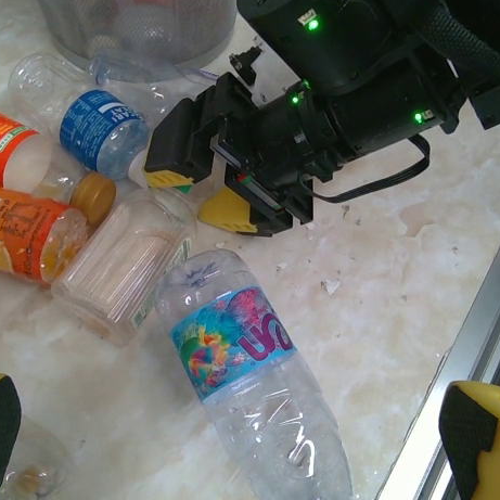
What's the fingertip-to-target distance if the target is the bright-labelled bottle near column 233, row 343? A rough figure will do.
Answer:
16 cm
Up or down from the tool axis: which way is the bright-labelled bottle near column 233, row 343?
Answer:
down
